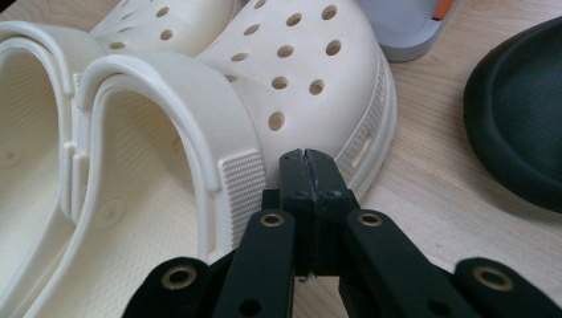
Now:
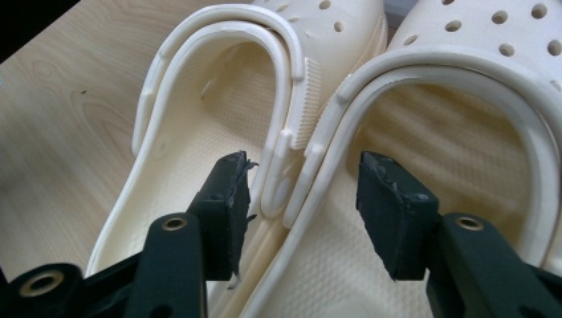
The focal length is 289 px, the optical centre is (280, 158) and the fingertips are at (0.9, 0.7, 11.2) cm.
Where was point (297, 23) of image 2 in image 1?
[126, 32]
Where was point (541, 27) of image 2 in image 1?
[326, 28]
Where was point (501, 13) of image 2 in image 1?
[296, 16]
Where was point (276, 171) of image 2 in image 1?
[66, 180]
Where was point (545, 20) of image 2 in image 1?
[332, 21]
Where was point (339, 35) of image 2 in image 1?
[164, 43]
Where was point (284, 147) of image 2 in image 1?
[67, 156]
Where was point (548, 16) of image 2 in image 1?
[335, 17]
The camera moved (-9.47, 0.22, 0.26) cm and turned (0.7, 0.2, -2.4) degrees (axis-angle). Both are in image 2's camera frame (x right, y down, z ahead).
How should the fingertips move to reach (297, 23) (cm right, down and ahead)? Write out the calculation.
In image 1: (126, 32)
Lens distortion: small
Corrected for the turn = (126, 32) rotated by (-0.7, -0.2, 2.4) degrees = (131, 30)
Parallax in x = 131 - 297 = -166 px
Pixels from centre = 131 - 280 = -149 px
Depth = (focal length * move right - pixels from centre * move ahead) / parallax = (289 * (-9.47) - (-149) * 0.26) / (-166) = (-2736.83 - (-38.74)) / (-166) = -2698.09 / (-166) = 16.3 cm
Right of the camera = (x - centre x) * depth / focal length = (297 - 280) * 16.3 / 289 = 1.0 cm
Down from the camera = (y - centre y) * depth / focal length = (23 - 158) * 16.3 / 289 = -7.6 cm
From the fingertips = (right, down, depth) - fingertips = (1.0, -7.6, 16.3) - (0.9, 0.7, 11.2) = (0.1, -8.3, 5.1) cm
Is that point where the fingertips would close? no
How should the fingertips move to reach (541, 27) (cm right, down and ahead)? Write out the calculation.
In image 1: (326, 28)
Lens distortion: small
Corrected for the turn = (326, 28) rotated by (-0.7, -0.2, 2.4) degrees = (330, 34)
Parallax in x = 330 - 541 = -211 px
Pixels from centre = 330 - 280 = 50 px
Depth = (focal length * move right - pixels from centre * move ahead) / parallax = (289 * (-9.47) - 50 * 0.26) / (-211) = (-2736.83 - 13) / (-211) = -2749.83 / (-211) = 13.0 cm
Right of the camera = (x - centre x) * depth / focal length = (541 - 280) * 13.0 / 289 = 11.7 cm
Down from the camera = (y - centre y) * depth / focal length = (27 - 158) * 13.0 / 289 = -5.9 cm
From the fingertips = (right, down, depth) - fingertips = (11.7, -5.9, 13.0) - (0.9, 0.7, 11.2) = (10.8, -6.6, 1.8) cm
Is that point where the fingertips would close? no
